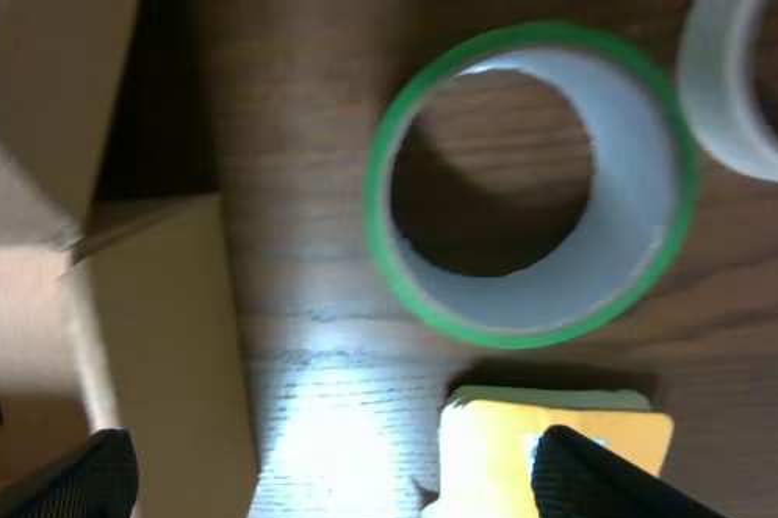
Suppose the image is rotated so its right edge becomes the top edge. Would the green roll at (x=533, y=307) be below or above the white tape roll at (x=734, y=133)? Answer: Below
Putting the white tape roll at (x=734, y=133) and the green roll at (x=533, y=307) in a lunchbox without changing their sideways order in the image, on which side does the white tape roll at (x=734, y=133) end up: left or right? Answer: Right
